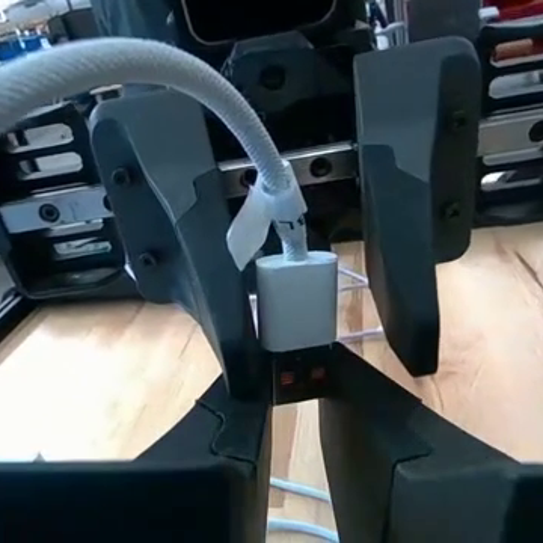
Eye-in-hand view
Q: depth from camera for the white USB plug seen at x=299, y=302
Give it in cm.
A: 8.7
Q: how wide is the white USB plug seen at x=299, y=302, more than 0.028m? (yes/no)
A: No
